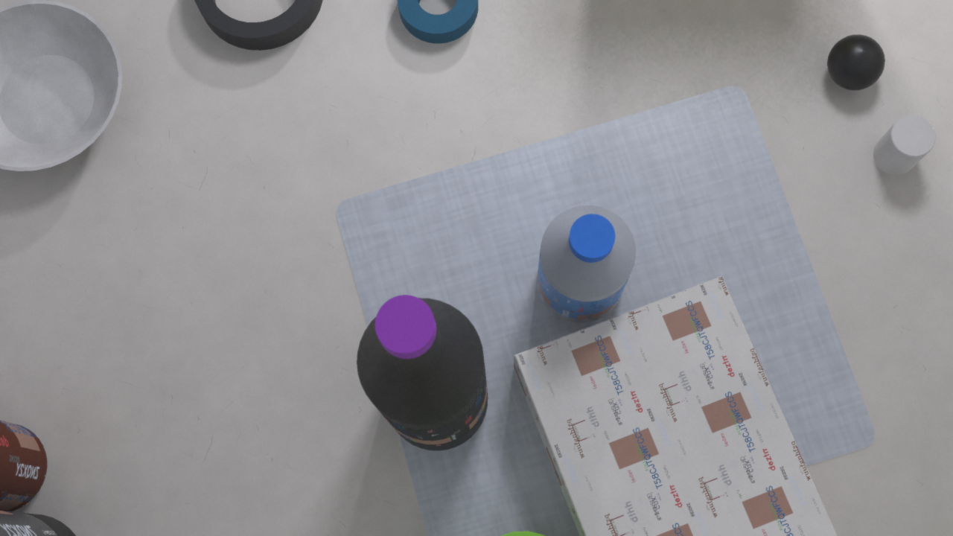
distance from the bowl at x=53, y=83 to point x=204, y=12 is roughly 13.5 cm
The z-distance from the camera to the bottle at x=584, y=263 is 80.0 cm.
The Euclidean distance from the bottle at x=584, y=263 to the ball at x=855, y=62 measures 28.6 cm.
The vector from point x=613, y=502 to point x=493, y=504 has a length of 10.0 cm.
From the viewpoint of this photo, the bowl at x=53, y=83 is 95.9 cm away.
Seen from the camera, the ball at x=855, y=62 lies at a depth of 91.0 cm.
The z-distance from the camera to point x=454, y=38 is 96.1 cm.
